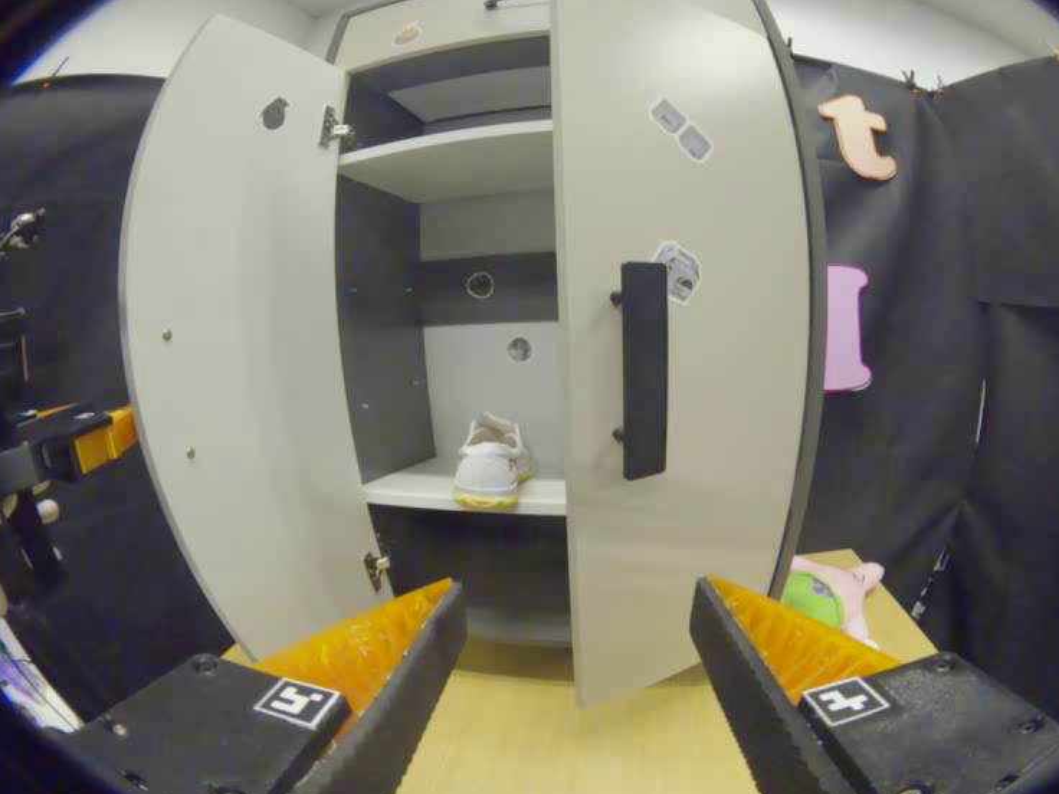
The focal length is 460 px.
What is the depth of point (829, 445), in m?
0.938
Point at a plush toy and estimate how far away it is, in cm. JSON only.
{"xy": [823, 591], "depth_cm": 61.2}
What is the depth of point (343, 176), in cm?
42.4
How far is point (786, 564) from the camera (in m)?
0.468
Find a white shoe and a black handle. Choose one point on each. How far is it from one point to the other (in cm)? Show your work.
White shoe: at (497, 459), depth: about 46.7 cm
Black handle: at (643, 275), depth: about 27.8 cm
Gap in the image plane: about 19.5 cm
Depth gap = 46.7 - 27.8 = 18.9 cm
Total distance = sqrt(gap in the image plane^2 + depth gap^2) = sqrt(19.5^2 + 18.9^2) = 27.2 cm
